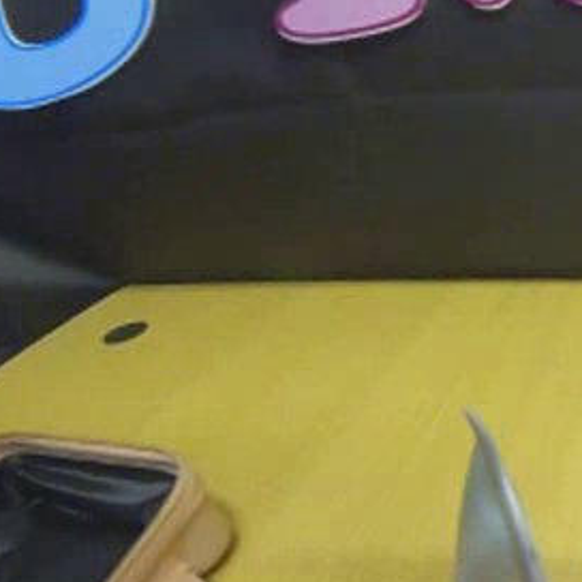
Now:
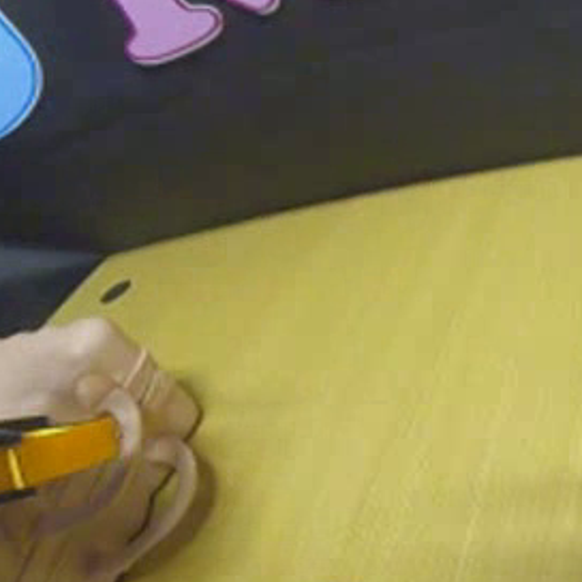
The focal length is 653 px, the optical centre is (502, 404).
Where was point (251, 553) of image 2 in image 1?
out of view
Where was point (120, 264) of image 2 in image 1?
[140, 300]
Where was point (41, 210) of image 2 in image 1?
[69, 207]
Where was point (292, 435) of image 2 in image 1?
out of view
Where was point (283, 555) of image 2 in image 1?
out of view
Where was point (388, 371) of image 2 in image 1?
out of view
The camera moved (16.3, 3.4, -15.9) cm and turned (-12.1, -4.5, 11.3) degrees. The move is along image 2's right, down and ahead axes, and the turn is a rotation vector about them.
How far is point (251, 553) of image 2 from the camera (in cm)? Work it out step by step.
Match in image 1: out of view, so can't triangulate
Depth ≈ 40.2 cm
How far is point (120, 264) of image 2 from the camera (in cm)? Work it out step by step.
Match in image 1: (140, 300)
Lens distortion: too large to triangulate
Depth ≈ 84.3 cm
